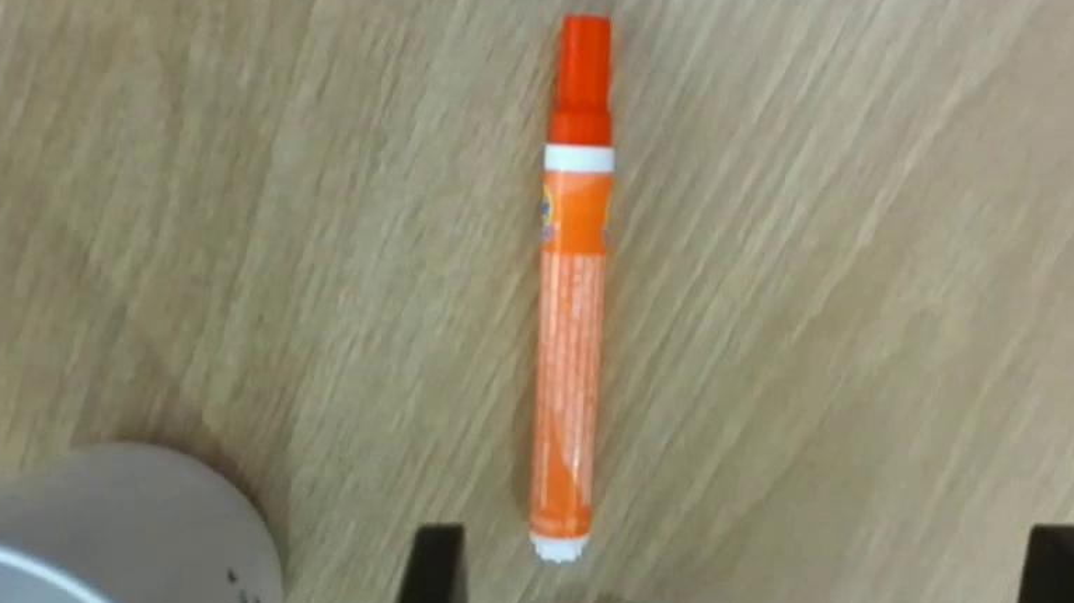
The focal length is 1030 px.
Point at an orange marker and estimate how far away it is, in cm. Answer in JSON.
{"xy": [578, 146], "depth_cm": 23.6}
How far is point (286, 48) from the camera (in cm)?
24.3
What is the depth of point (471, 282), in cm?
25.8
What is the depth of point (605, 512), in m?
0.28
